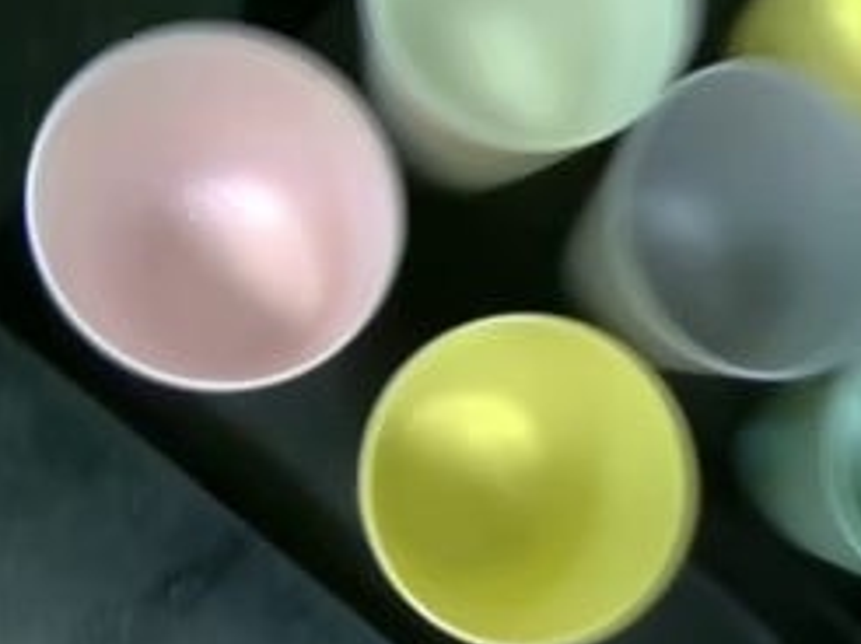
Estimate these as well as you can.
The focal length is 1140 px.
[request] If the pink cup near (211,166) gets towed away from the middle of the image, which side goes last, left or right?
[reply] right
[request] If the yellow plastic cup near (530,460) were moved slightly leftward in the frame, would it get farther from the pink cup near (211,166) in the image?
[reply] no
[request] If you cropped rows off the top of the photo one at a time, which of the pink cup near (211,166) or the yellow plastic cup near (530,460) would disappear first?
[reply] the pink cup
